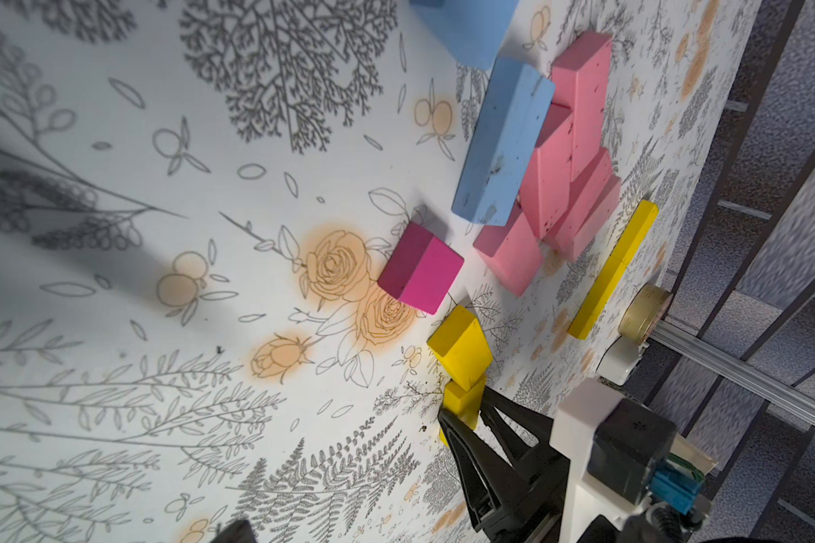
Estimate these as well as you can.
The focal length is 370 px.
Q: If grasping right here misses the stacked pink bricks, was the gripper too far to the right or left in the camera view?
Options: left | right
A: left
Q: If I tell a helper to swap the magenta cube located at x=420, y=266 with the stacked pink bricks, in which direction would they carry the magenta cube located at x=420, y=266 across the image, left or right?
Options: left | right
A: right
